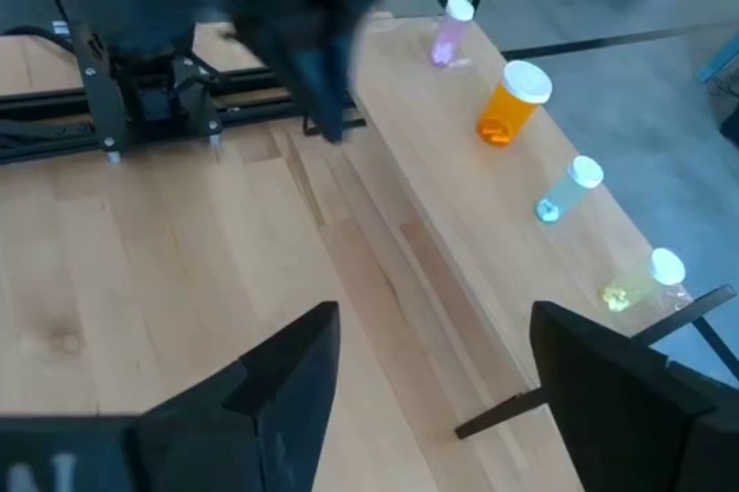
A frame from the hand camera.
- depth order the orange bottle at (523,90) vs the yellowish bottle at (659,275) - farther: orange bottle
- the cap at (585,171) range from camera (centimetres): 35.2
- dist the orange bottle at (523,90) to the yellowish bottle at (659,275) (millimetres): 182
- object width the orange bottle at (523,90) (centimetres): 3.8
